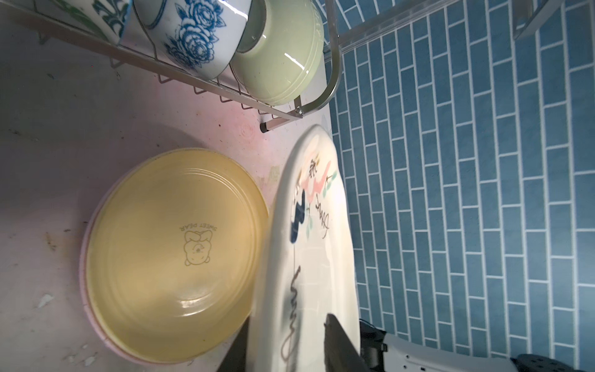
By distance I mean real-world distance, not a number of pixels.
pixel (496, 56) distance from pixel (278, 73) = 0.66 m
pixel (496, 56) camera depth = 0.53 m
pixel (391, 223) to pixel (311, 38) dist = 0.63 m
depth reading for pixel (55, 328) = 0.15 m
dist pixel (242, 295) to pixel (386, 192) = 0.61 m
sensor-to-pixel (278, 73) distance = 0.22 m
